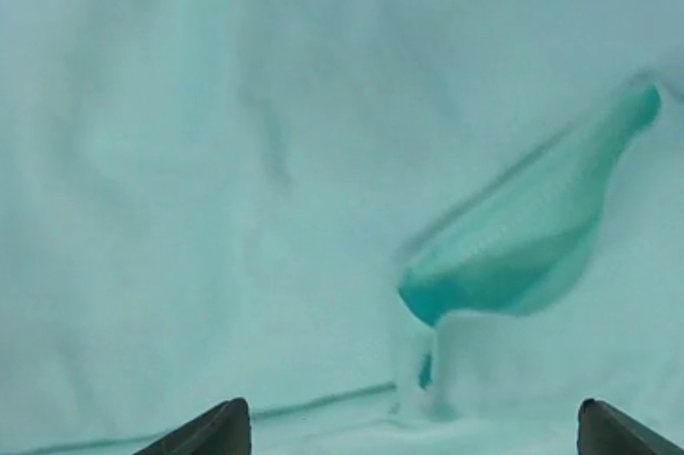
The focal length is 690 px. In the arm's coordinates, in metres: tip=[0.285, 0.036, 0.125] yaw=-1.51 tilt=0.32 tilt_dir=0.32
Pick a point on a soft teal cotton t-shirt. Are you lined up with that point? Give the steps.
Soft teal cotton t-shirt: at (417, 176)
Where the gripper would land: (443, 204)
Offset right in the image ≈ -0.009 m
Offset up in the image ≈ 0.011 m
Image right, in the arm's axes = (cos(yaw), sin(yaw)) = (cos(-1.51), sin(-1.51)) = (0.061, -0.998)
Image up, in the arm's axes = (-sin(yaw), cos(yaw)) = (0.998, 0.061)
Move = offset right × image right + offset up × image up = -0.009 × (0.061, -0.998) + 0.011 × (0.998, 0.061) = (0.010, 0.010) m
Goal = tip + move = (0.285, 0.036) + (0.010, 0.010) = (0.295, 0.046) m
Length of the move = √(0.010² + 0.010²) = 0.014 m
Lined up (within 0.02 m)? 0.014 < 0.02, so yes
